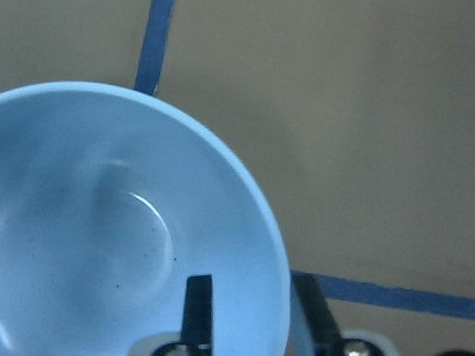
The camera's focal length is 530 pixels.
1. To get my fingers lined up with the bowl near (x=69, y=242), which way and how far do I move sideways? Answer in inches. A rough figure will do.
Maybe 3 in left.
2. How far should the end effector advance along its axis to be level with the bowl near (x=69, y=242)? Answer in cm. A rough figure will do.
5 cm in the pointing direction.
